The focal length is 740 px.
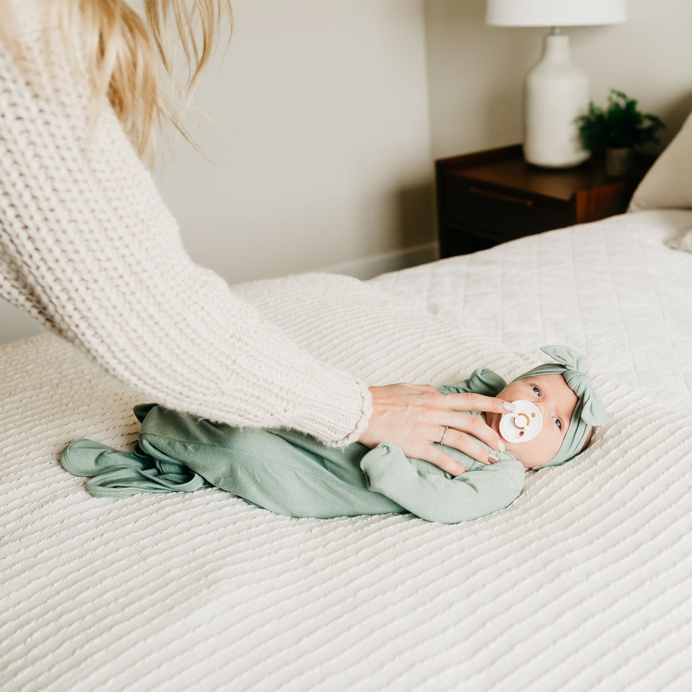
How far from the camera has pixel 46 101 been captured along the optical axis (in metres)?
0.67

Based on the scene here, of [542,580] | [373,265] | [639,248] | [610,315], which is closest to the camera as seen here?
[542,580]

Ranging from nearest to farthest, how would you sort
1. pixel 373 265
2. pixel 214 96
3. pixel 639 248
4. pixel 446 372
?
pixel 446 372
pixel 639 248
pixel 214 96
pixel 373 265

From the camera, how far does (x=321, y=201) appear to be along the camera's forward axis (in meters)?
3.26

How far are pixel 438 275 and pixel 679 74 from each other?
119 centimetres

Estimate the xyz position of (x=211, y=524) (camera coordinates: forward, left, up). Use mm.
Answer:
(936, 171, -227)

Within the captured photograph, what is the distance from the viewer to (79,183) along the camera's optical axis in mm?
697

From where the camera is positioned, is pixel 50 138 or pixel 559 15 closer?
pixel 50 138

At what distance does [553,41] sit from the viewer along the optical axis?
94.7 inches

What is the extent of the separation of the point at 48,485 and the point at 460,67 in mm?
2696

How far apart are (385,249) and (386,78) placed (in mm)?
767

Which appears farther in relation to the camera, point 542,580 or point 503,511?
point 503,511

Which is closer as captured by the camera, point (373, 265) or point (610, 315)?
point (610, 315)

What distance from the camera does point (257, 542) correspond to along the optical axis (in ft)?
2.97

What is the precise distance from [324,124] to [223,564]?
2.59 m

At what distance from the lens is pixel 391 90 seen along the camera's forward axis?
10.7 feet

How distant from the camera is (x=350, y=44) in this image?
3090mm

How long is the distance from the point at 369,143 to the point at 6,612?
277 centimetres

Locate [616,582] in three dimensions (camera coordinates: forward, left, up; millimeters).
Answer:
(792, -291, -255)

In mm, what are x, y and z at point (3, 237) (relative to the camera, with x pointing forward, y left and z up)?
(695, 323, 103)

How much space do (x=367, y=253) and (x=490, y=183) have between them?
0.99 m

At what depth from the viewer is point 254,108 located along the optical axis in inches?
117

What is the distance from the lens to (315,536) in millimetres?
944
